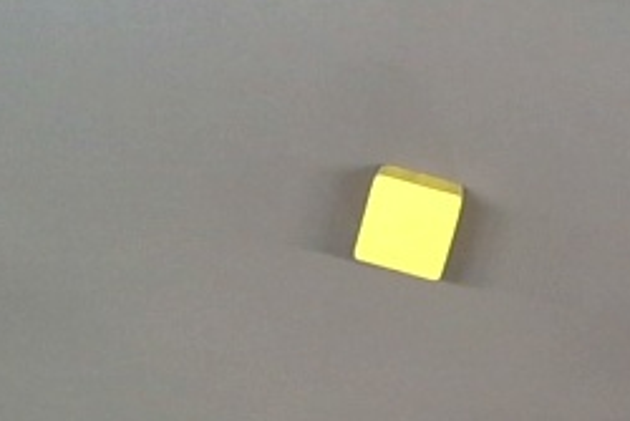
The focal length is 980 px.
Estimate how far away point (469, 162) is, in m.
0.58
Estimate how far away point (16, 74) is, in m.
0.58
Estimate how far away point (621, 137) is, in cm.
57.0
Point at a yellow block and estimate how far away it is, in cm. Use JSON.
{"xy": [409, 223], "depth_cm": 53.4}
